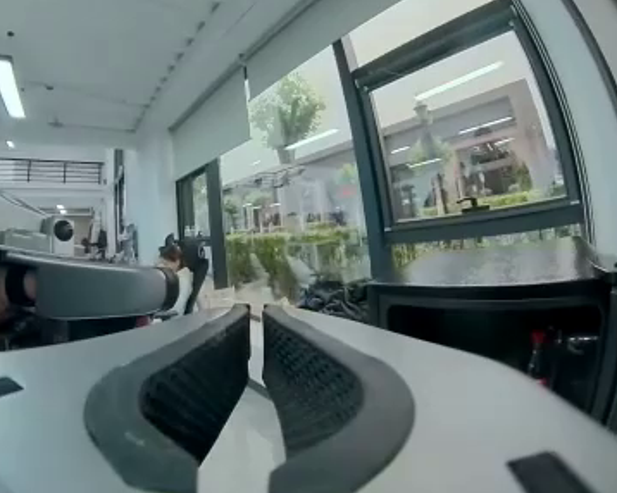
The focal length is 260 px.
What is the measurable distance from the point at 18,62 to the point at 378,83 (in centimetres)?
304.1

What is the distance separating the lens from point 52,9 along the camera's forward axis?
74.6 cm

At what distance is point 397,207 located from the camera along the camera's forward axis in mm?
1277

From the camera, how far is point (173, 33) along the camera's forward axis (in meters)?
1.46

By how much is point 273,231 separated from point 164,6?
1.91m

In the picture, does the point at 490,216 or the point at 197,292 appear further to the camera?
the point at 197,292

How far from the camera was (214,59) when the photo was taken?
1.65 m

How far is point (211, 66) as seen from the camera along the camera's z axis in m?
1.73

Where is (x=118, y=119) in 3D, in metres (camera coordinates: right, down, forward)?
(-2.559, -1.620, 2.606)

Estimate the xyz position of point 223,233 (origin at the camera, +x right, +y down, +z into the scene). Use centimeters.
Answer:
(-76.1, -9.8, 227.4)

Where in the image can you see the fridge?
(505, 323)

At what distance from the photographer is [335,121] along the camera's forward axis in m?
1.37

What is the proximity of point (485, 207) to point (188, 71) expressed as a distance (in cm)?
236.2

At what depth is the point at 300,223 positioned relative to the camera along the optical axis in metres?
1.71

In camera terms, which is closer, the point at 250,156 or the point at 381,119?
the point at 381,119

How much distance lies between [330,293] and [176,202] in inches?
90.02

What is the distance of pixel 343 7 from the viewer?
1077 millimetres

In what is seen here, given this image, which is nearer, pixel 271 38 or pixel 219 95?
pixel 271 38

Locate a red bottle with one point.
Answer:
[538,352]
